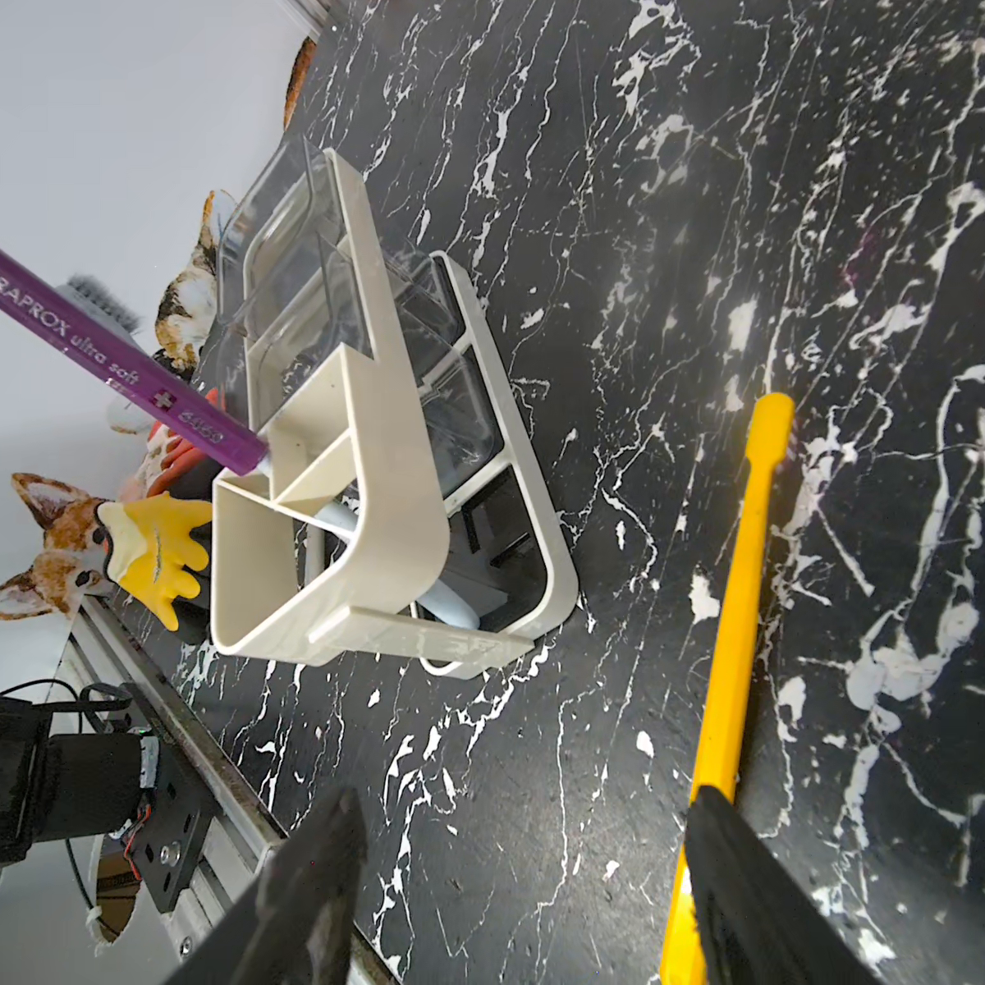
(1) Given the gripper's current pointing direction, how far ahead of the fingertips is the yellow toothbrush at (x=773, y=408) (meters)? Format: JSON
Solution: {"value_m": 0.119}
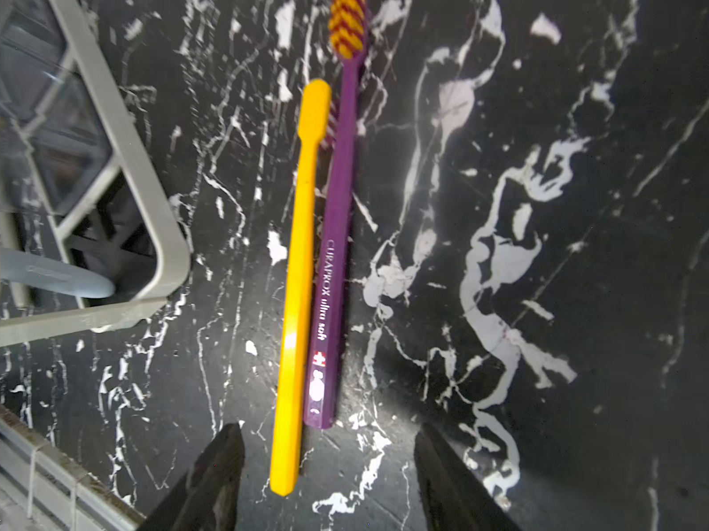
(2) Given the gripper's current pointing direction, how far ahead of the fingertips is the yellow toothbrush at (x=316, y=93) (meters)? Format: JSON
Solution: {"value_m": 0.083}
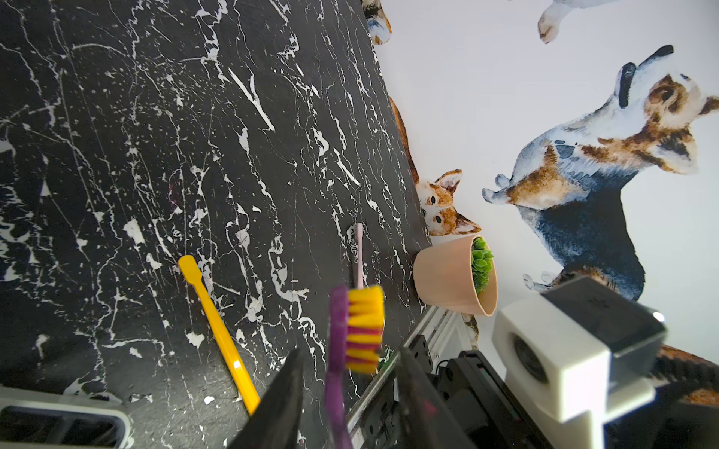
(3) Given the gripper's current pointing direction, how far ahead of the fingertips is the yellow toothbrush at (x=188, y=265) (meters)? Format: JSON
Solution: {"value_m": 0.124}
